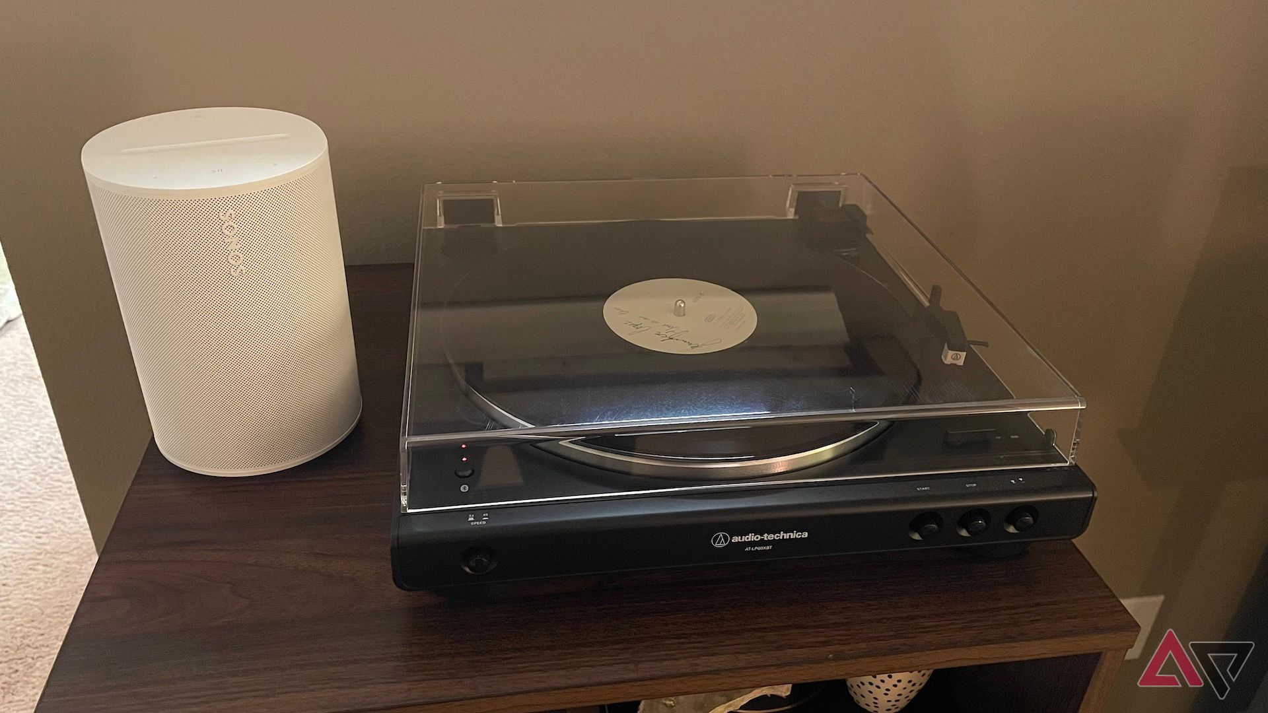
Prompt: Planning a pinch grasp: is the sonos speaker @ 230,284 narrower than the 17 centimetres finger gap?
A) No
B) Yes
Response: B)

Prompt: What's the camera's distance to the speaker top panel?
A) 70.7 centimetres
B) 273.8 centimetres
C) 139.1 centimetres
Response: A)

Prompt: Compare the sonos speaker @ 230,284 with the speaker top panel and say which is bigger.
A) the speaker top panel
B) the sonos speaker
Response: B)

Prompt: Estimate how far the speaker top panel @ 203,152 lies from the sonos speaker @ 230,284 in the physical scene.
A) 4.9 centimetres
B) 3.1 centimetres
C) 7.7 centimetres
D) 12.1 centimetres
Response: C)

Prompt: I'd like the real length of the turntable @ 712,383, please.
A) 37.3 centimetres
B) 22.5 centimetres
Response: A)

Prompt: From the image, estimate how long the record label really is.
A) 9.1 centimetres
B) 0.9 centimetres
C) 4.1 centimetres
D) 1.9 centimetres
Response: A)

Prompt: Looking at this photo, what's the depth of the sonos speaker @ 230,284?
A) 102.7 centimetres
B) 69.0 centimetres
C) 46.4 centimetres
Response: B)

